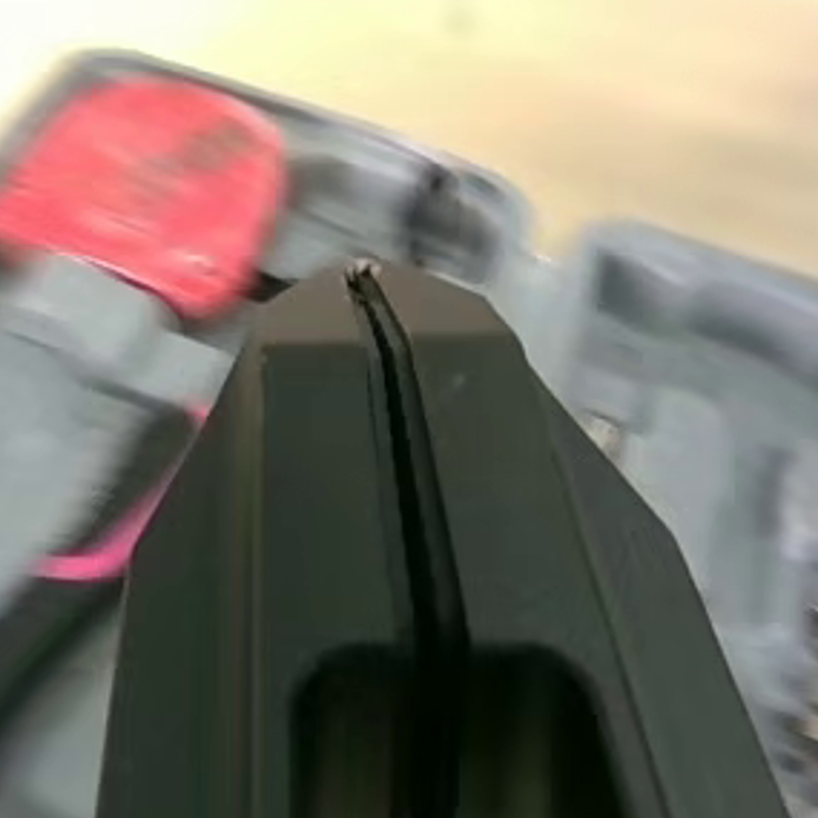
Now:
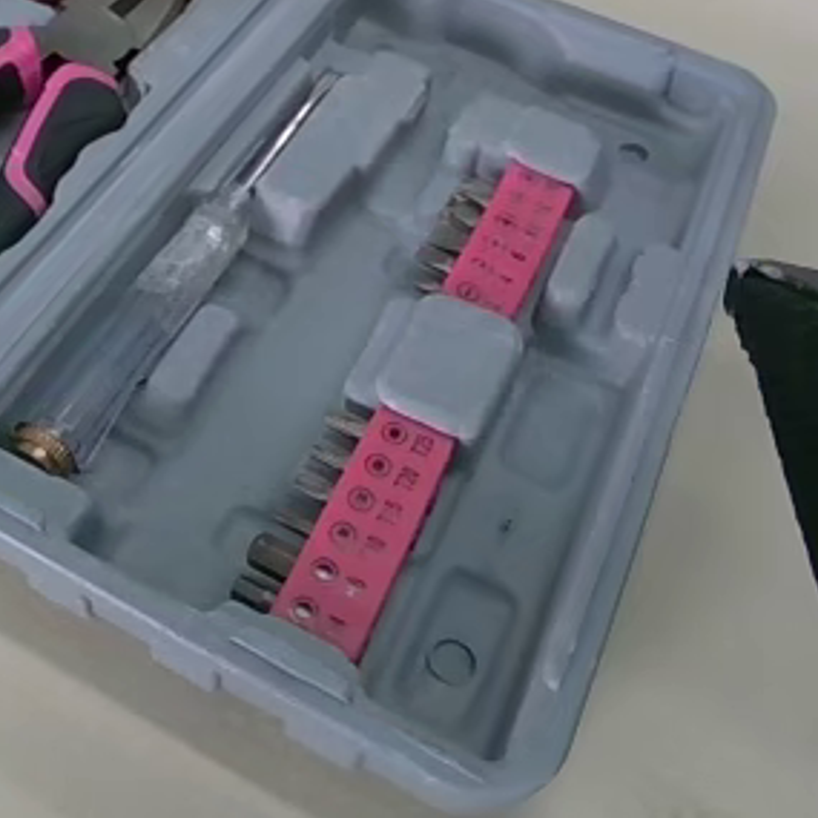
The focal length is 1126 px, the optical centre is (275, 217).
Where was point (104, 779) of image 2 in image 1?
out of view
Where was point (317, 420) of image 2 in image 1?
out of view
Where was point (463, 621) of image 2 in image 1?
out of view
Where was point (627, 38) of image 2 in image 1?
out of view
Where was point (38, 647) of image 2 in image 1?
out of view
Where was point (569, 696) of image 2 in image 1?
out of view
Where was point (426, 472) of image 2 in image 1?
out of view
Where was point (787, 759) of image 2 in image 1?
out of view
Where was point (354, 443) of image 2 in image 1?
out of view
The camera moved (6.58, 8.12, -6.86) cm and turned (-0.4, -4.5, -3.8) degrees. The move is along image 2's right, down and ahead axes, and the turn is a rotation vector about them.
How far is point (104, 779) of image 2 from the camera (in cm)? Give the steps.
Match in image 1: out of view, so can't triangulate
Depth by eye ≈ 18.0 cm
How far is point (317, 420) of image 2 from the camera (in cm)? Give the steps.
Match in image 1: out of view, so can't triangulate
Depth by eye ≈ 21.9 cm
